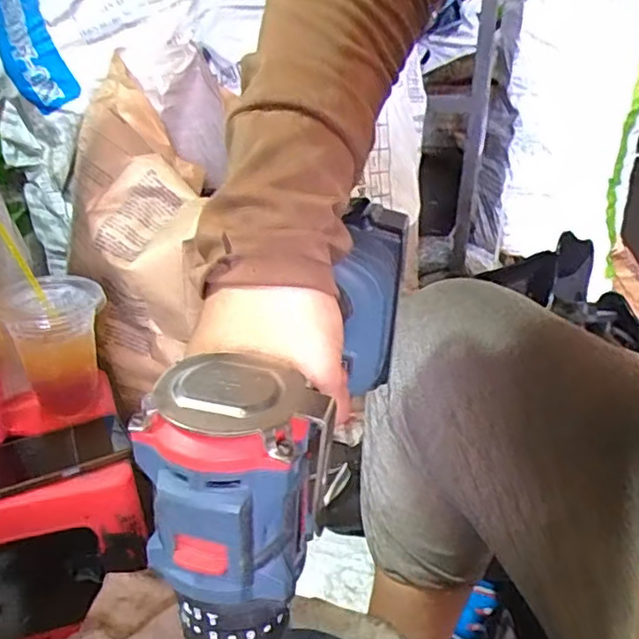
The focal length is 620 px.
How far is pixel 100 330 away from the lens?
0.881 m

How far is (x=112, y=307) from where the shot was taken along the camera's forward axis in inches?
33.45

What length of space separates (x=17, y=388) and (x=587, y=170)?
57.43 inches

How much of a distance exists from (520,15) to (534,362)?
140.0cm

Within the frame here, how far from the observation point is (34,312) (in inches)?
26.12

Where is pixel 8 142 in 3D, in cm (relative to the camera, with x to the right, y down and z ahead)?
(-54.3, -30.8, 107.5)

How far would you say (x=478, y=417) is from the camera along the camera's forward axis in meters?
0.449

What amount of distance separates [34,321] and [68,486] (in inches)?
6.59

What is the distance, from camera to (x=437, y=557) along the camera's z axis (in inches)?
20.96

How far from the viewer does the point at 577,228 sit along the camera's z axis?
5.539 ft

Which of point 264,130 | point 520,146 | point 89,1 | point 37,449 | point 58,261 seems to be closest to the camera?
point 264,130

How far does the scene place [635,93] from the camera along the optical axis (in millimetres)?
1589

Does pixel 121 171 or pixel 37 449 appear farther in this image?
pixel 121 171

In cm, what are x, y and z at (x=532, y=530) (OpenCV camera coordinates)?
(14.0, 13.9, 41.2)

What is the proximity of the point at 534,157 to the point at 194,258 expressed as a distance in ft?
3.732

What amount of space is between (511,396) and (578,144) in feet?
4.556

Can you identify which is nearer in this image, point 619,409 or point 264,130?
point 264,130

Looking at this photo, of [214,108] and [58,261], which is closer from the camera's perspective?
[214,108]

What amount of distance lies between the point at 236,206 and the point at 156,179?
0.622m

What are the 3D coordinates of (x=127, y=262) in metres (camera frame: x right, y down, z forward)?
(-0.250, -0.074, 0.800)

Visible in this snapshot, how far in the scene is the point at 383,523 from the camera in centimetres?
53.3

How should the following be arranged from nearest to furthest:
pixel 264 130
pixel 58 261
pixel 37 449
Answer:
1. pixel 264 130
2. pixel 37 449
3. pixel 58 261

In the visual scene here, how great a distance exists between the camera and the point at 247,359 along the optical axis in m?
0.229
